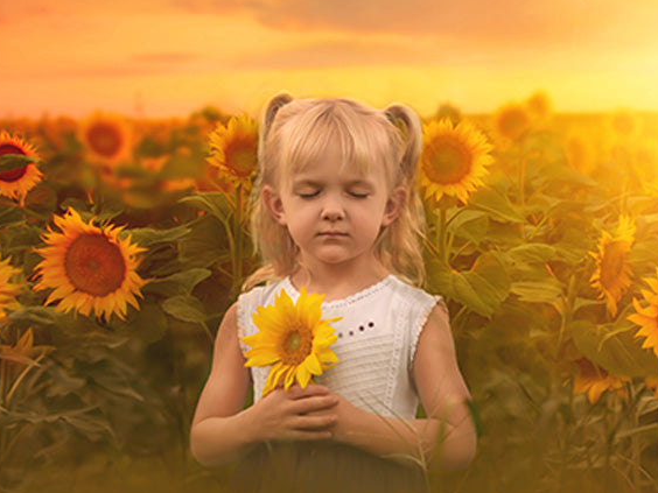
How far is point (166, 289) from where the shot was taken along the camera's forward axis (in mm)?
2369

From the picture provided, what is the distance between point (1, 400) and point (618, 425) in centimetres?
130

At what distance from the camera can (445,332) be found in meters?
2.01

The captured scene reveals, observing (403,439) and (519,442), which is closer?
(403,439)

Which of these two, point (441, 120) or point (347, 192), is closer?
point (347, 192)

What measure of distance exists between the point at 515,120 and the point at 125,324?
1.25 meters

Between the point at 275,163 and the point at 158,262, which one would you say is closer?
the point at 275,163

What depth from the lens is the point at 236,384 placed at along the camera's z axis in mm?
2101

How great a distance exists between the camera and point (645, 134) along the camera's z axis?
2.80 meters

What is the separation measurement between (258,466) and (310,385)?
8.7 inches

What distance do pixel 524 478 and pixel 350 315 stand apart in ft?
1.80

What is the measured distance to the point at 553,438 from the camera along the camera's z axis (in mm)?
2287

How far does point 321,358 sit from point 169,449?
671 millimetres

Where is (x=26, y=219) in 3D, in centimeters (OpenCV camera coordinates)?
(-68, -6, 243)

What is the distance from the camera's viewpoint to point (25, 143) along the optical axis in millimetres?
2618

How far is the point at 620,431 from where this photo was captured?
2249 millimetres

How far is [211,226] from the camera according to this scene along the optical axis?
8.09ft

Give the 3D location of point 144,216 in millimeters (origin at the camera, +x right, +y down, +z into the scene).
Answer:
(-448, -74, 2631)

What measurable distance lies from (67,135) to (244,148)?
2.29ft

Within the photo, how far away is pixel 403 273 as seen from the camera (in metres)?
2.18

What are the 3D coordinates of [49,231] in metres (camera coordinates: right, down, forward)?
(-0.59, -0.03, 2.29)
